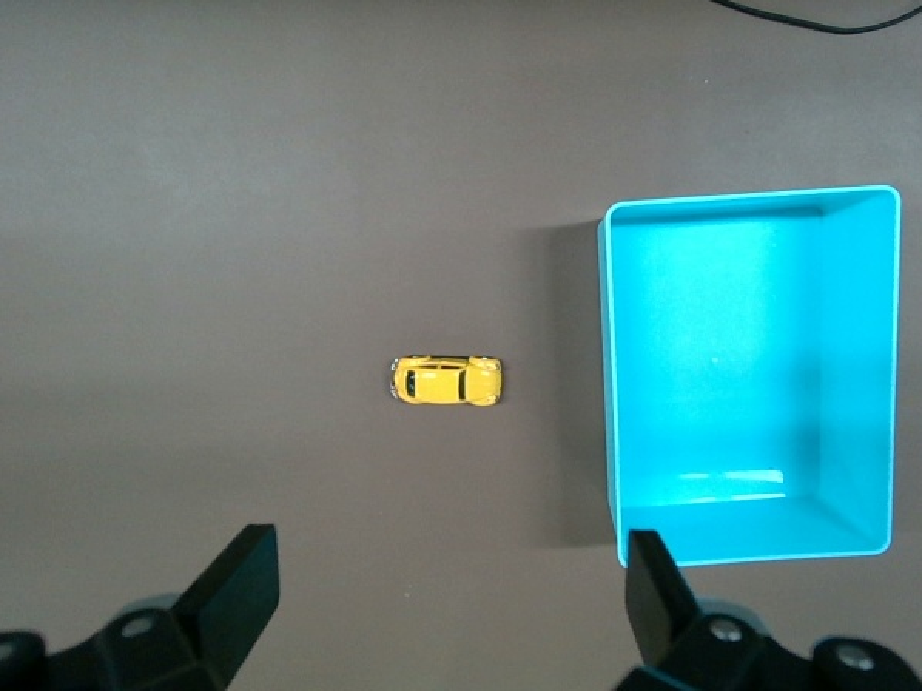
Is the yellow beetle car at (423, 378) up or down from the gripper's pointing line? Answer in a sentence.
For pointing at the yellow beetle car at (423, 378), the required vertical shift in the end effector's frame is down.
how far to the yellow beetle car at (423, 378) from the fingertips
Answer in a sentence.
Distance from the claw tips to the yellow beetle car at (423, 378) is estimated at 40.8 centimeters.
